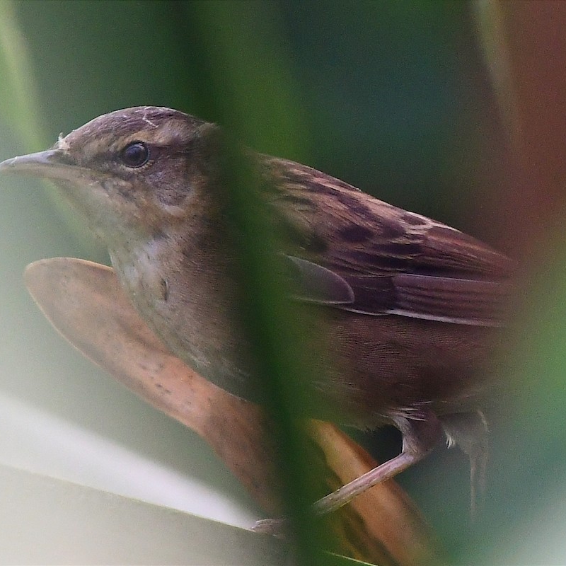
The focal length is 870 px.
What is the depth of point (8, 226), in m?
0.158
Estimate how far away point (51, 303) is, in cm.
16.3
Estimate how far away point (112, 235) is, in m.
0.142
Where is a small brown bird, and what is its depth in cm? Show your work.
Position in the image: (337, 259)
Opposite edges: (14, 157), (485, 386)
Size in the image = sqrt((485 - 14)^2 + (386 - 157)^2) = 524 px
True size ≈ 8.3 cm
Depth = focal length * true size / size in the image = 870 * 8.3 / 524 = 13.8 cm
